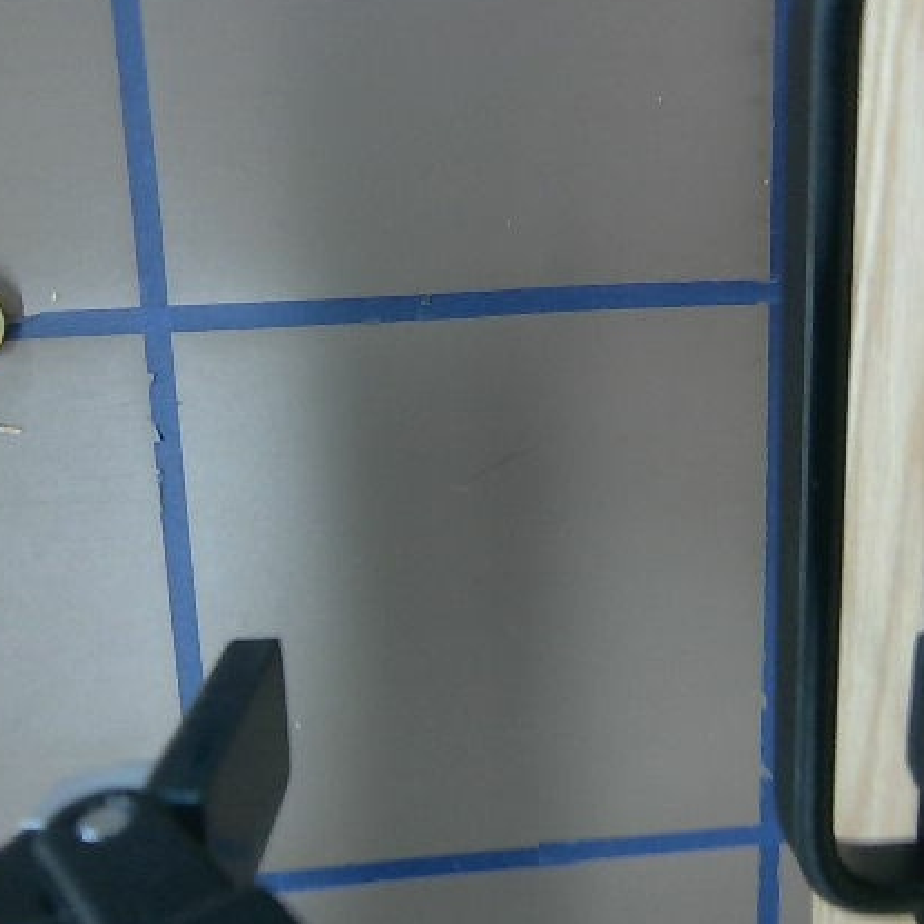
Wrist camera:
which way to nudge the arm for the handle at pixel x=816, y=437, left or right
[A] right [B] left
Answer:
[A] right
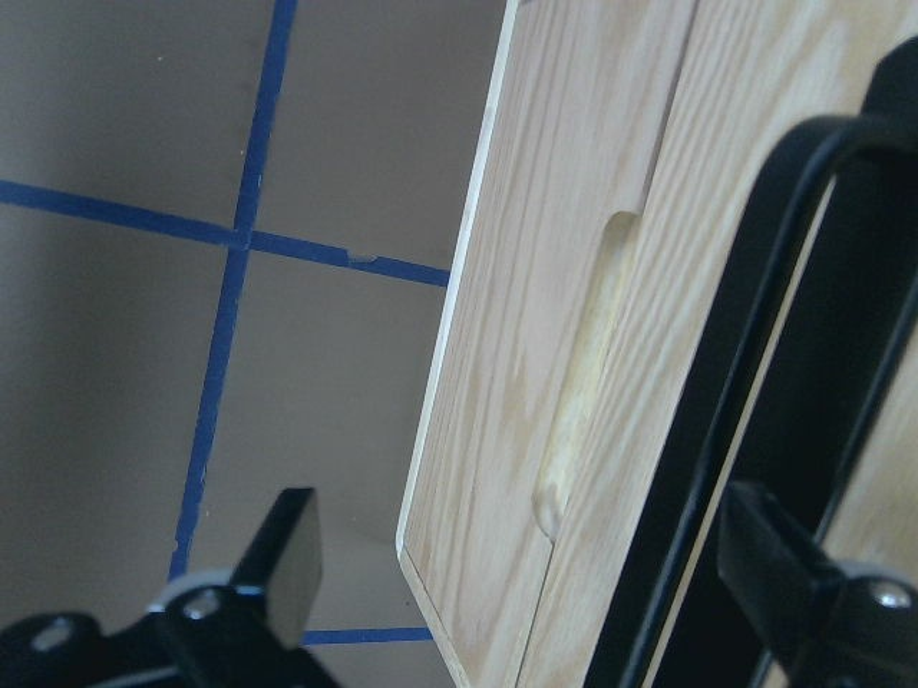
which way to nudge the arm for the slot cutout, left or right
[A] left [B] right
Answer:
[B] right
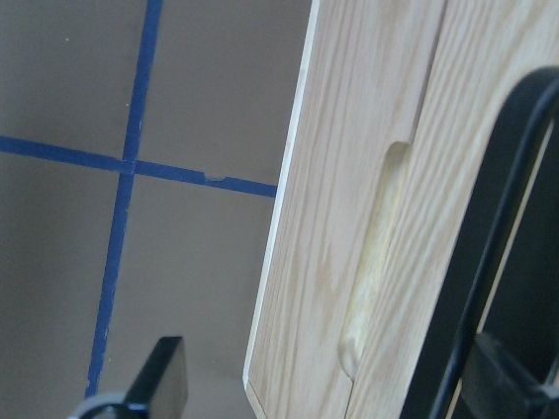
which way to nudge the arm for the slot cutout, left or right
[A] left [B] right
Answer:
[B] right
